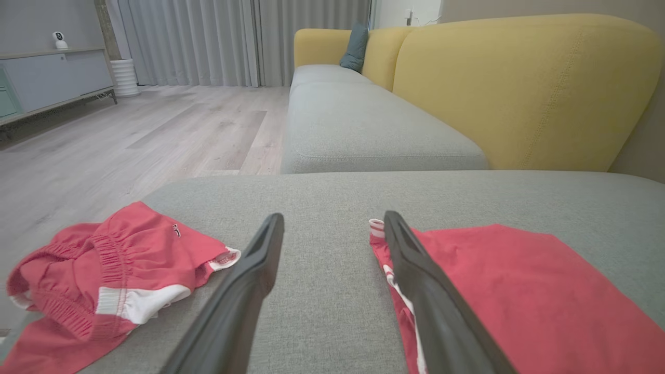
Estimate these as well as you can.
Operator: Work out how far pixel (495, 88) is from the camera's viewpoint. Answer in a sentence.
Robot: Pixel (495, 88) sits 71.4 cm from the camera.
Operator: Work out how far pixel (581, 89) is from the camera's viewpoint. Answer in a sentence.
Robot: Pixel (581, 89) sits 53.7 cm from the camera.
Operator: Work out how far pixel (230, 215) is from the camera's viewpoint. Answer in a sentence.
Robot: Pixel (230, 215) sits 33.9 cm from the camera.
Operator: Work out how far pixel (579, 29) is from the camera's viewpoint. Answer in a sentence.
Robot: Pixel (579, 29) sits 51.5 cm from the camera.
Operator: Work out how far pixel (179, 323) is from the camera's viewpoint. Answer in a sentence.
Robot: Pixel (179, 323) sits 21.1 cm from the camera.
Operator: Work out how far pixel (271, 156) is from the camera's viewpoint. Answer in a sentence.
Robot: Pixel (271, 156) sits 144.4 cm from the camera.
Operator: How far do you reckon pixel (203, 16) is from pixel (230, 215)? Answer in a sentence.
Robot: The estimated distance from pixel (230, 215) to pixel (203, 16) is 377.1 cm.
